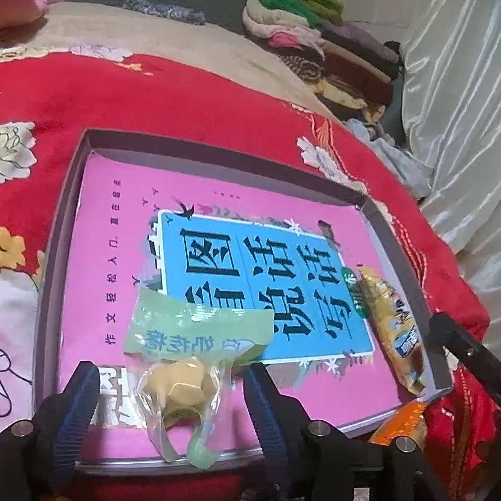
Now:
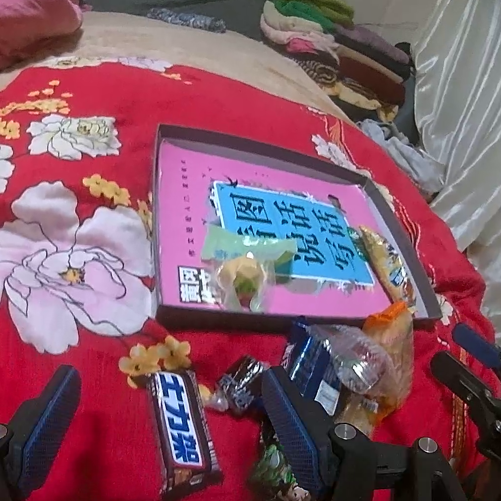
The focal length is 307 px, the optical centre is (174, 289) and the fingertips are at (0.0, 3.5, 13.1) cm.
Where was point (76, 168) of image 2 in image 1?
out of view
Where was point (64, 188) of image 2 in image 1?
out of view
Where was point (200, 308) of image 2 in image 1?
[105, 465]
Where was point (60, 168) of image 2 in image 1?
out of view
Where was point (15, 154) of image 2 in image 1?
out of view
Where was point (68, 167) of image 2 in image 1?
out of view
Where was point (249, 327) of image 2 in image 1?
[186, 474]
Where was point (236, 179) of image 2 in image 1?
[192, 204]
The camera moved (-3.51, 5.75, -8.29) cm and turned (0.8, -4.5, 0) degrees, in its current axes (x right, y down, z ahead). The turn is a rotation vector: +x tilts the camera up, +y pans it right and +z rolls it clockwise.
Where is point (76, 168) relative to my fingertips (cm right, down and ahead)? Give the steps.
In image 1: out of view, so can't triangulate
Depth by eye: about 24.0 cm
Right of the camera: about -8.4 cm
Down from the camera: about -10.4 cm
Offset = (right, down, depth) - fingertips = (-8.4, -10.4, 24.0) - (0.0, 3.5, 13.1) = (-8.4, -13.9, 10.9) cm
Between the fingers? no
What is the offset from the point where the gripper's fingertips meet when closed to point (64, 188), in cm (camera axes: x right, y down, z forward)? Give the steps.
In image 1: out of view, so can't triangulate
Depth by eye: about 22.6 cm
Right of the camera: about -8.9 cm
Down from the camera: about -8.2 cm
Offset = (right, down, depth) - fingertips = (-8.9, -8.2, 22.6) - (0.0, 3.5, 13.1) = (-8.9, -11.7, 9.5) cm
Between the fingers? no
